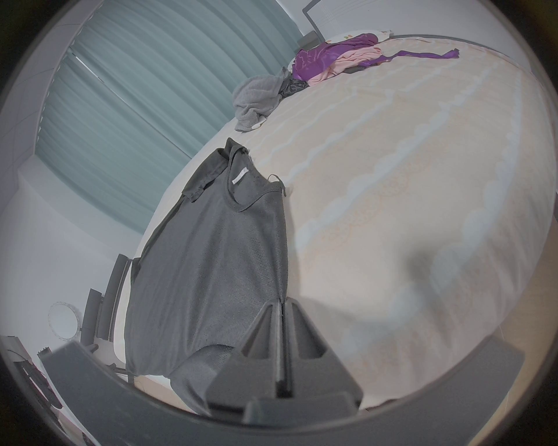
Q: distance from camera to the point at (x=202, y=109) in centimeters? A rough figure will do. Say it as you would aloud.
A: One hundred fourteen centimetres
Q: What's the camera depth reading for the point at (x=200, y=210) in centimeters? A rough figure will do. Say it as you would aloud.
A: Twenty-six centimetres
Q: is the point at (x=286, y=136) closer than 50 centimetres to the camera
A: Yes
